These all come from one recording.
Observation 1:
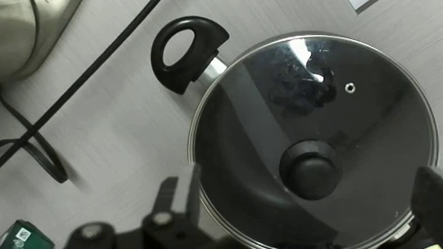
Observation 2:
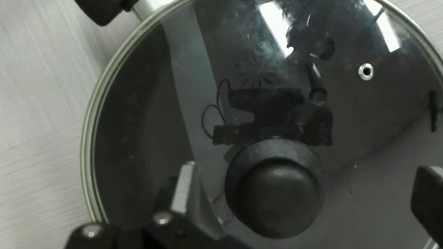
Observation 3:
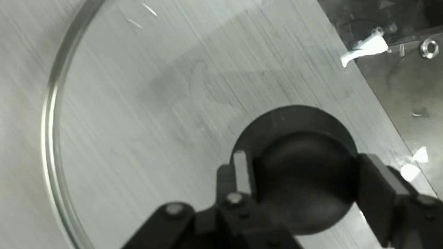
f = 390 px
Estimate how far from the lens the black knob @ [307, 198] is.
15.8 centimetres
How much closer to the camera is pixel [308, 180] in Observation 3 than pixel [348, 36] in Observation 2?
7.2 centimetres
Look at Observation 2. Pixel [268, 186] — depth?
20.7 centimetres
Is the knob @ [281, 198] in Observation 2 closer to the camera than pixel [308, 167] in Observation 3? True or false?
false
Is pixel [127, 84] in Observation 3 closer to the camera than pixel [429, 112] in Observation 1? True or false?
true
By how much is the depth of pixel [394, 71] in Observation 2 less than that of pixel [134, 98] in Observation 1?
29.6 centimetres
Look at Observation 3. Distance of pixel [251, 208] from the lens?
12.0 centimetres
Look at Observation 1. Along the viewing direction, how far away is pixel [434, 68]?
45.5 centimetres
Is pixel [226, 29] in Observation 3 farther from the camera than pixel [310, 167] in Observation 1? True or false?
false
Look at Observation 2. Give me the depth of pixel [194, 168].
15.0 centimetres
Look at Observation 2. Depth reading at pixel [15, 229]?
40.2 centimetres
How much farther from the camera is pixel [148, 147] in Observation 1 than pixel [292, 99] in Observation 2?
31.0 centimetres
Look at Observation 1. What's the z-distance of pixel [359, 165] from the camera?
39.5 centimetres
